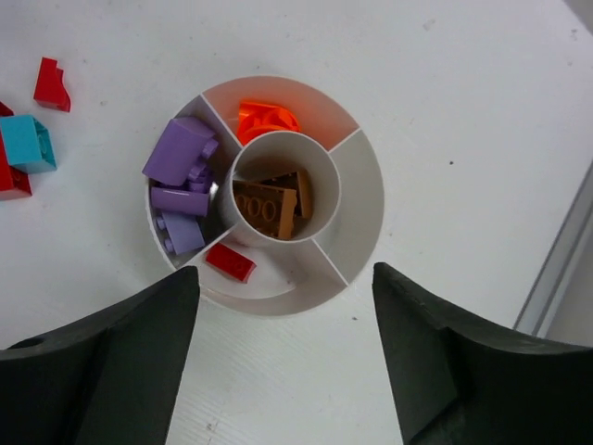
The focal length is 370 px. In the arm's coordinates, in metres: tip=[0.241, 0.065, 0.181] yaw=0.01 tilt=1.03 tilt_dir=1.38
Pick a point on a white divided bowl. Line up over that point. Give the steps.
White divided bowl: pixel (303, 271)
Spot straight below the gripper: (240, 272)
Error right in the image ≈ 0.049 m
Error up in the image ≈ 0.001 m
Image right, in the arm's axes = (cos(yaw), sin(yaw)) = (cos(0.01), sin(0.01)) = (1.000, 0.010)
Image up, in the arm's axes = (-sin(yaw), cos(yaw)) = (-0.010, 1.000)
Move = error right × image right + error up × image up = 0.049 × (1.000, 0.010) + 0.001 × (-0.010, 1.000) = (0.049, 0.001) m
Target = tip + move = (0.241, 0.065) + (0.049, 0.001) = (0.290, 0.066) m
Length of the move = √(0.049² + 0.001²) = 0.049 m
Lined up before moving (within 0.02 m)? 0.049 ≥ 0.02, so no
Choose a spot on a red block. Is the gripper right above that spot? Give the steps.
Red block: pixel (50, 95)
Spot straight below the gripper: (240, 272)
Error right in the image ≈ -0.135 m
Error up in the image ≈ 0.126 m
Image right, in the arm's axes = (cos(yaw), sin(yaw)) = (cos(0.01), sin(0.01)) = (1.000, 0.010)
Image up, in the arm's axes = (-sin(yaw), cos(yaw)) = (-0.010, 1.000)
Move = error right × image right + error up × image up = -0.135 × (1.000, 0.010) + 0.126 × (-0.010, 1.000) = (-0.136, 0.125) m
Target = tip + move = (0.241, 0.065) + (-0.136, 0.125) = (0.105, 0.190) m
Length of the move = √((-0.136)² + 0.125²) = 0.185 m
Lined up (within 0.02 m)? 0.185 ≥ 0.02, so no
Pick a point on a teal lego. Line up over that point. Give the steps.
Teal lego: pixel (28, 144)
Spot straight below the gripper: (240, 272)
Error right in the image ≈ -0.140 m
Error up in the image ≈ 0.085 m
Image right, in the arm's axes = (cos(yaw), sin(yaw)) = (cos(0.01), sin(0.01)) = (1.000, 0.010)
Image up, in the arm's axes = (-sin(yaw), cos(yaw)) = (-0.010, 1.000)
Move = error right × image right + error up × image up = -0.140 × (1.000, 0.010) + 0.085 × (-0.010, 1.000) = (-0.141, 0.084) m
Target = tip + move = (0.241, 0.065) + (-0.141, 0.084) = (0.100, 0.149) m
Length of the move = √((-0.141)² + 0.084²) = 0.164 m
Lined up before moving (within 0.02 m)? 0.164 ≥ 0.02, so no
